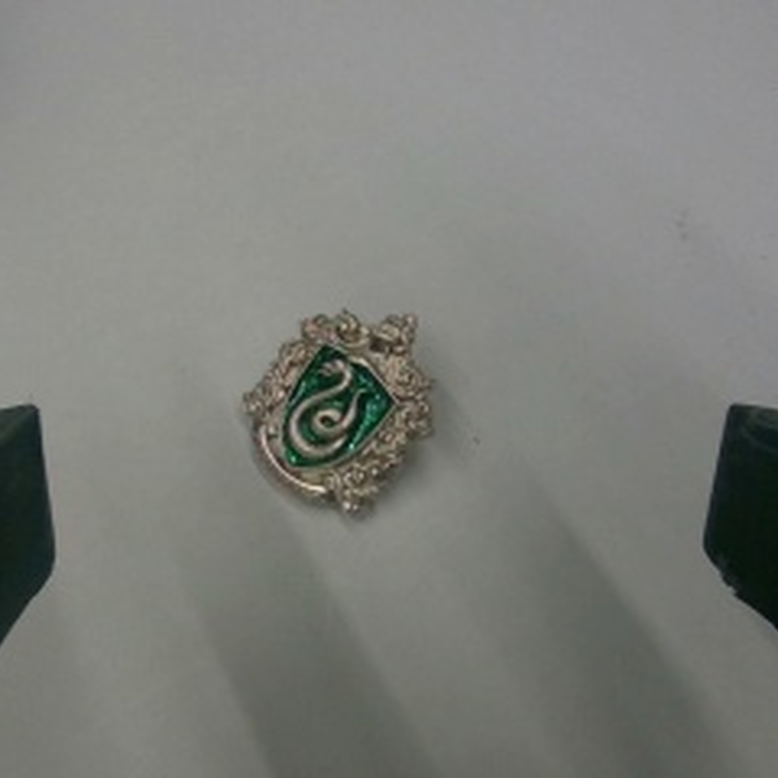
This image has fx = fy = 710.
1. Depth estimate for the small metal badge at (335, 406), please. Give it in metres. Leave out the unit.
0.127
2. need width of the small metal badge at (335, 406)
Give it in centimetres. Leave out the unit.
3.8
